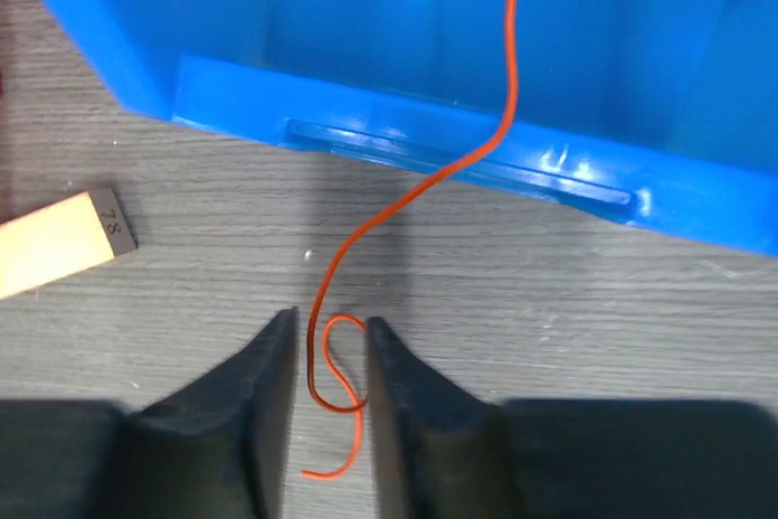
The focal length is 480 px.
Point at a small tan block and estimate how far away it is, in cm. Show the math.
Location: (70, 235)
Opposite edges: (19, 218), (44, 283)
Size in the image = √((44 - 19)² + (283 - 218)²) = 70 px
True size ≈ 2.4 cm
Depth = focal length · true size / size in the image = 480 · 2.4 / 70 = 16.5 cm
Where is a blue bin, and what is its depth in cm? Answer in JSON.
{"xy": [328, 92], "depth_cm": 10.2}
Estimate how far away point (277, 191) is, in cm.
16.5
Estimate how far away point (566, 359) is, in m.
0.163
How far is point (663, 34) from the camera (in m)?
0.134
